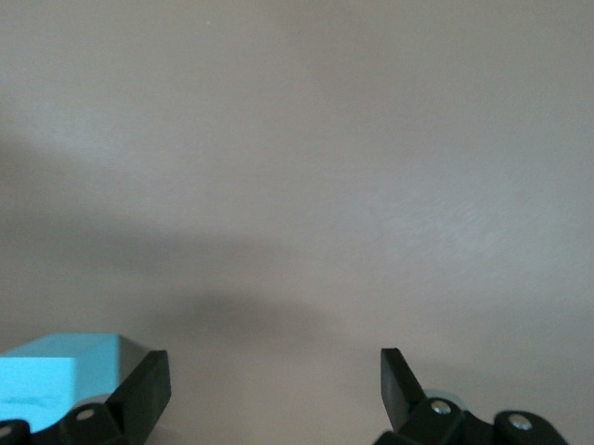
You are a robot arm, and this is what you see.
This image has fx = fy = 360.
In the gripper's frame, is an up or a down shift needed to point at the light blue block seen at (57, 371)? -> down
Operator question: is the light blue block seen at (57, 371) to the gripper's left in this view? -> yes
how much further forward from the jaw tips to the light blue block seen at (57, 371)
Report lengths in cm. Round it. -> 8 cm
